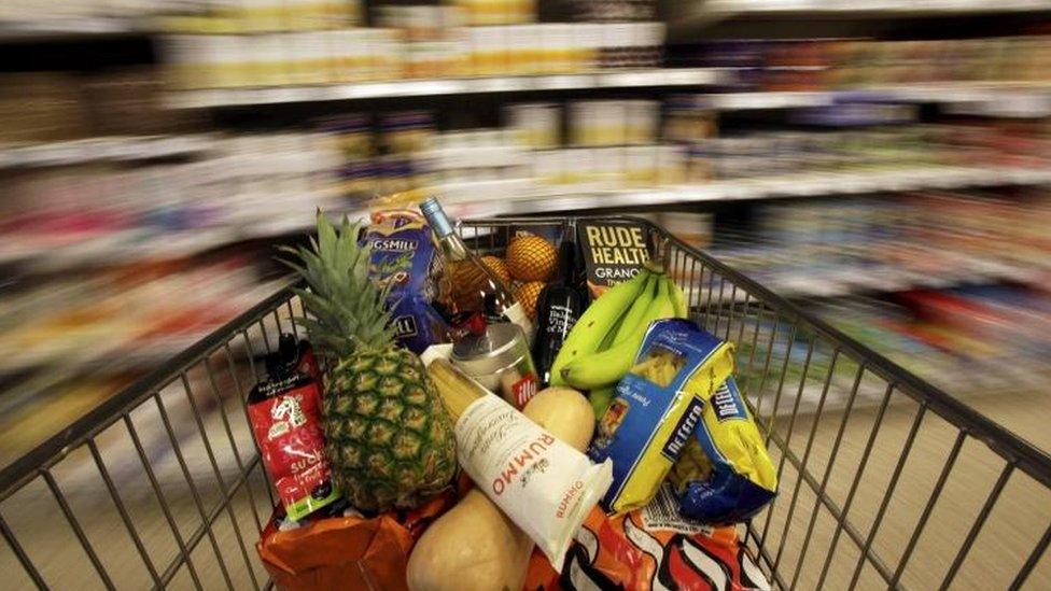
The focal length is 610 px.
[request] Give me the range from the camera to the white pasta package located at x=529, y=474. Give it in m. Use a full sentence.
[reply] The z-distance from the camera to the white pasta package located at x=529, y=474 is 0.500m.
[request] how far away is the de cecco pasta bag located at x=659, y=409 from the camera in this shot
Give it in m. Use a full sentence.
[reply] From the lens, the de cecco pasta bag located at x=659, y=409 is about 0.576m away.
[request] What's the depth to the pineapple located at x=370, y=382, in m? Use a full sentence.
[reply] The pineapple located at x=370, y=382 is at a depth of 0.529m.
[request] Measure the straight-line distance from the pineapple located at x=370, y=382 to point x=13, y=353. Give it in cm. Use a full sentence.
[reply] The distance from the pineapple located at x=370, y=382 to point x=13, y=353 is 65.6cm.
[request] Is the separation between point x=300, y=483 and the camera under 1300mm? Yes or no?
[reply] yes
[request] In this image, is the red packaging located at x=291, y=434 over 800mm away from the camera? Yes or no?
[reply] no
